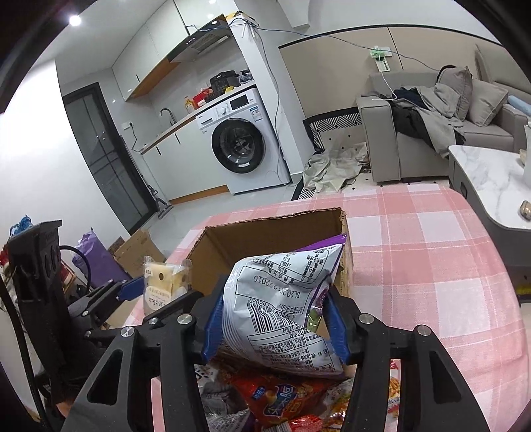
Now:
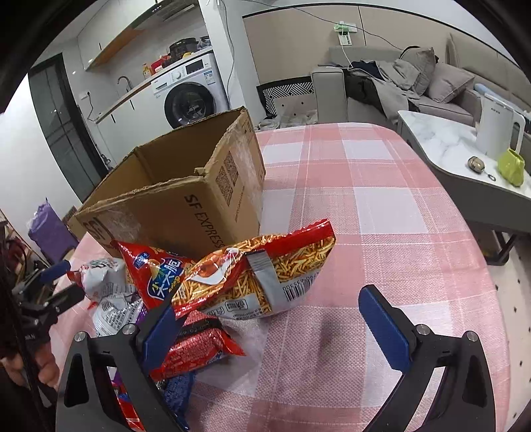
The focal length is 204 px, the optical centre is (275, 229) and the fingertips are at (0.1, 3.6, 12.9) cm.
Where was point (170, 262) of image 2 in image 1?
[283, 388]
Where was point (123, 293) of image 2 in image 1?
[220, 394]
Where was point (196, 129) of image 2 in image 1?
[288, 223]
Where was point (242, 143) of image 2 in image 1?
[346, 251]
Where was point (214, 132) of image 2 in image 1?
[308, 228]
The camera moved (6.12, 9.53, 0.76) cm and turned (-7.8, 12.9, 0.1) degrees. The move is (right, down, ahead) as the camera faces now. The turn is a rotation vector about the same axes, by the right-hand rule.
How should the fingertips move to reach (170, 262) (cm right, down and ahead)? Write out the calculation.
Match in image 1: (283, 388)
Lens distortion: too large to triangulate
Depth ≈ 14.9 cm
Right of the camera ≈ -8.6 cm
Down from the camera ≈ 2.6 cm
From the fingertips = (right, down, depth) − fingertips = (-8.6, 2.6, 14.9) − (0.1, 3.6, 12.9) = (-8.7, -1.0, 2.0) cm
Between the fingers? no
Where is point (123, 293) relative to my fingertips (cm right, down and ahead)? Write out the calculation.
Match in image 1: (220, 394)
Lens distortion: too large to triangulate
Depth ≈ 16.6 cm
Right of the camera ≈ -16.3 cm
Down from the camera ≈ 6.8 cm
From the fingertips = (right, down, depth) − fingertips = (-16.3, 6.8, 16.6) − (0.1, 3.6, 12.9) = (-16.4, 3.2, 3.7) cm
Between the fingers? no
